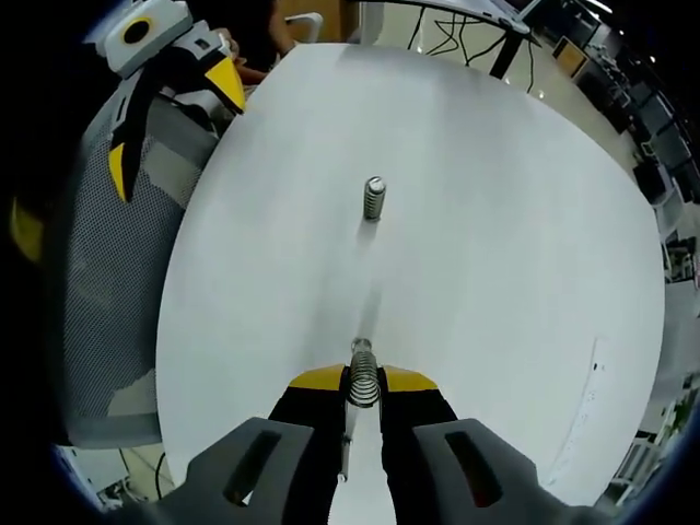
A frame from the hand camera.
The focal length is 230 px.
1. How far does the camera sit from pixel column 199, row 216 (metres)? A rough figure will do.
0.21
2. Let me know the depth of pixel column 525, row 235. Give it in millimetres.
211
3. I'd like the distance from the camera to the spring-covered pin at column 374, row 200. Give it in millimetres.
169
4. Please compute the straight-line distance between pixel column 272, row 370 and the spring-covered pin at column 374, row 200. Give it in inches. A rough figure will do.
7
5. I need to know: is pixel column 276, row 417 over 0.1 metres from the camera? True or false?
False
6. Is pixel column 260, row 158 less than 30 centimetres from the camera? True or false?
True
